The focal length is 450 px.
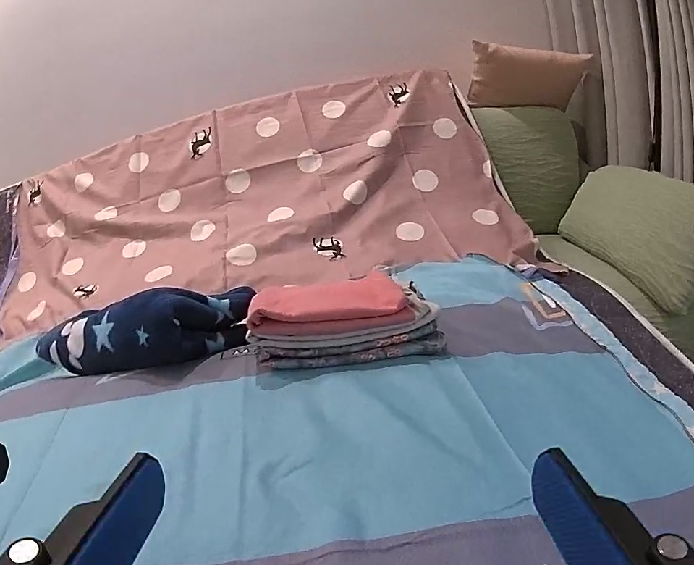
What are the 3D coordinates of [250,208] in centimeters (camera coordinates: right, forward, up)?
(-25.7, 116.0, 20.1)

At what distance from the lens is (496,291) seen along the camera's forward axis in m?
0.75

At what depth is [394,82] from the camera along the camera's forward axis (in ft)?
4.19

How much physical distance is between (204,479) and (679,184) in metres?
1.12

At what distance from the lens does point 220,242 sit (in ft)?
3.49

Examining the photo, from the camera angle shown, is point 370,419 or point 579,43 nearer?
point 370,419

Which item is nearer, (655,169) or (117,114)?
(655,169)

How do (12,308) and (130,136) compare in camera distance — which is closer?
(12,308)

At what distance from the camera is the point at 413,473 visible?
0.36m

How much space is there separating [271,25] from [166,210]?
67.7 cm

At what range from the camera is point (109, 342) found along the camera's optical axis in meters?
0.56

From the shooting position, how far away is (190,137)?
1234mm

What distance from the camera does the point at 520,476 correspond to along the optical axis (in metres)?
0.34

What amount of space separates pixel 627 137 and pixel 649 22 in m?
0.39

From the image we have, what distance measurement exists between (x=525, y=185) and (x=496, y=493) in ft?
3.59

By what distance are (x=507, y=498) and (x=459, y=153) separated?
105.6 centimetres

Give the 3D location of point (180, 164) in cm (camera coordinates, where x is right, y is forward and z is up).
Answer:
(-48.6, 121.1, 35.3)

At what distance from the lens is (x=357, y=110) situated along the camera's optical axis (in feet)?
4.10

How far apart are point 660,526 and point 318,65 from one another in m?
1.41

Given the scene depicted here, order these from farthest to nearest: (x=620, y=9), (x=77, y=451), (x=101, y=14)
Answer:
(x=101, y=14), (x=620, y=9), (x=77, y=451)

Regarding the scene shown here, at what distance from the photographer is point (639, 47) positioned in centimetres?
96.9

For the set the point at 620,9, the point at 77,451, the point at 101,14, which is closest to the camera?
the point at 77,451

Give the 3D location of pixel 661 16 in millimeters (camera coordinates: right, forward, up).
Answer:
(816, 795, 736)
